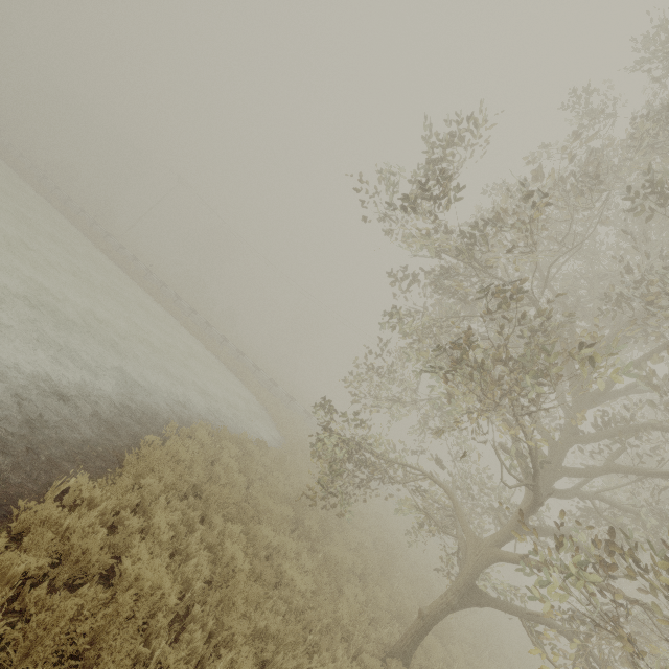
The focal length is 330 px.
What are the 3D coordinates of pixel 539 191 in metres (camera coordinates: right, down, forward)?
(3.13, -2.17, 5.09)

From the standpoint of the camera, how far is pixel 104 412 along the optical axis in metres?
8.08

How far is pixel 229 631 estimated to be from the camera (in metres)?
4.73

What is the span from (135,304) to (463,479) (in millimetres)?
21687

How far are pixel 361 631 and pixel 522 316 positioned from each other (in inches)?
299

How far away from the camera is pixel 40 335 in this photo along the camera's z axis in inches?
363

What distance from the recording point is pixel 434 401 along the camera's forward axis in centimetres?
775

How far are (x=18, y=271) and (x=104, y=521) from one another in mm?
11846

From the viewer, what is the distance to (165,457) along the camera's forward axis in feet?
24.1

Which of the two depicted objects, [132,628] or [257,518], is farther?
[257,518]

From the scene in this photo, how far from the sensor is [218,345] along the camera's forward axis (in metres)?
28.9

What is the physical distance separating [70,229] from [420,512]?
108 ft

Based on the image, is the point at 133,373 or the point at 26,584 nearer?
the point at 26,584

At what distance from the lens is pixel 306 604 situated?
6.89 metres

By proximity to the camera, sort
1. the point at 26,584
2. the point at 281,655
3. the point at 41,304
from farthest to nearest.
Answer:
the point at 41,304 > the point at 281,655 > the point at 26,584

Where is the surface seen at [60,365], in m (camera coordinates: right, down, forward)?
(-7.00, 0.79, 8.53)

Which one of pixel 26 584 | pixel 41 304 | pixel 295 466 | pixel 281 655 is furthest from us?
pixel 295 466

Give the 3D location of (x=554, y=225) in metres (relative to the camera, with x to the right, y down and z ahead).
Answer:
(7.15, -3.55, 10.87)

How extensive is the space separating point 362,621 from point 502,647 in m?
11.1

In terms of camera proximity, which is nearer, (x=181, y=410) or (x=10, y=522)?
(x=10, y=522)

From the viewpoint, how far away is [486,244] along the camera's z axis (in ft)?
22.4

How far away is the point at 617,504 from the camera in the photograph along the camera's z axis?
27.2ft

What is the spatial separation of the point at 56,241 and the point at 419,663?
27003mm
